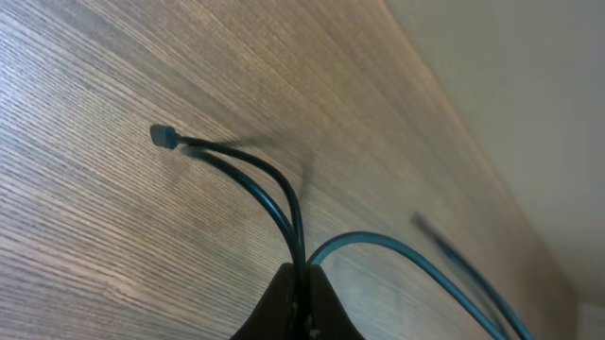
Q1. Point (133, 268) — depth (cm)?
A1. 19.4 centimeters

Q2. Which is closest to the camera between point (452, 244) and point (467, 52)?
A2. point (467, 52)

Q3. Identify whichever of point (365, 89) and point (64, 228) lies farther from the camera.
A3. point (365, 89)

